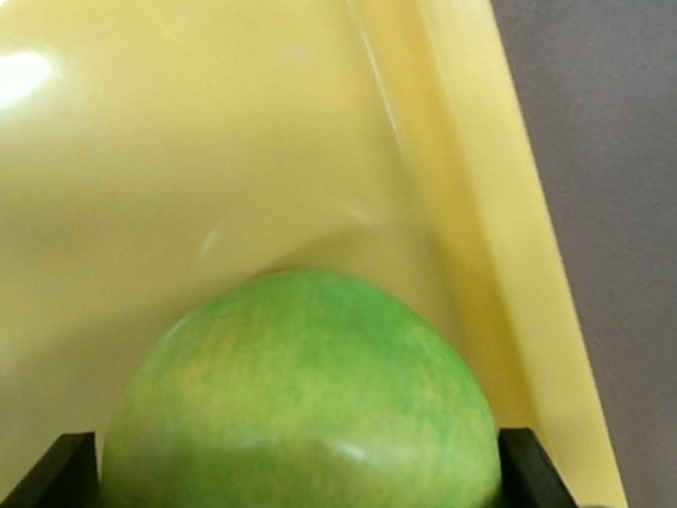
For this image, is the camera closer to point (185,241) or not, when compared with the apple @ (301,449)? No.
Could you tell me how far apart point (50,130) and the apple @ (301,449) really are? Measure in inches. It comes to 3.8 inches.
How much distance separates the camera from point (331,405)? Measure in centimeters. 11.9 centimeters or so.
